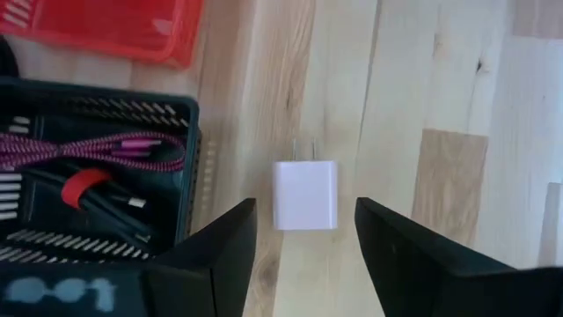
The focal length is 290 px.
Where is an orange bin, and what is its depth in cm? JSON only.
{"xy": [143, 30], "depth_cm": 20.7}
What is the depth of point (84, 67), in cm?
21.3
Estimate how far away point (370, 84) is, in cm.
20.3
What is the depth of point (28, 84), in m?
0.16
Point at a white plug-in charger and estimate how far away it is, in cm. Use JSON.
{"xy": [305, 187], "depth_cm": 17.5}
